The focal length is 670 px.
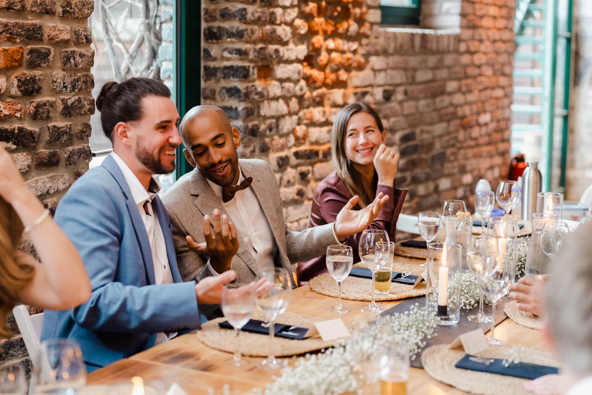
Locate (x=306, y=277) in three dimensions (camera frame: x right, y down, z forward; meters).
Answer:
(0.05, 0.37, 3.09)

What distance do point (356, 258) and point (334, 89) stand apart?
158 centimetres

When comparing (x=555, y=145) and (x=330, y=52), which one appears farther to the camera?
(x=555, y=145)

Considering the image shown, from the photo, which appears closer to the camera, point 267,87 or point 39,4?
point 39,4

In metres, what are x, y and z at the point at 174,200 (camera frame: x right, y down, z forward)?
(-0.45, 0.01, 2.47)

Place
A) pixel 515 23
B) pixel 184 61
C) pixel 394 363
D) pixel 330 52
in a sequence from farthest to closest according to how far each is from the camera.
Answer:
pixel 515 23
pixel 330 52
pixel 184 61
pixel 394 363

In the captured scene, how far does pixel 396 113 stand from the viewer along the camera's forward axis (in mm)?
4852

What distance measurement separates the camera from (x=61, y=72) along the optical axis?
255 cm

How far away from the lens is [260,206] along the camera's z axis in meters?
2.75

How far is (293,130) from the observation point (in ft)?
13.1

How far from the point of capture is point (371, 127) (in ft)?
10.9

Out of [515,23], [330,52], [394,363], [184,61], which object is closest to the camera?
[394,363]

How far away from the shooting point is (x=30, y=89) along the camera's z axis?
2424mm

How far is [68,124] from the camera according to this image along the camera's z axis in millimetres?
2596

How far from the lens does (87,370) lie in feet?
6.29

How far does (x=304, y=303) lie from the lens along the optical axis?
2.11m

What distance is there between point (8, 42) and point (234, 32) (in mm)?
1427

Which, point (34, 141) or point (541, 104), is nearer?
point (34, 141)

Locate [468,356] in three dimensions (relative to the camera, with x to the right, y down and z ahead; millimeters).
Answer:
(413, 380, 1604)

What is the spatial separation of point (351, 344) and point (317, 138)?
2.86 meters

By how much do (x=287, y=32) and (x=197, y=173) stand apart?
156cm

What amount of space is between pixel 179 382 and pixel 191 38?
2424 millimetres

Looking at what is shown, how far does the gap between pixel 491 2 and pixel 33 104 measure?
466cm
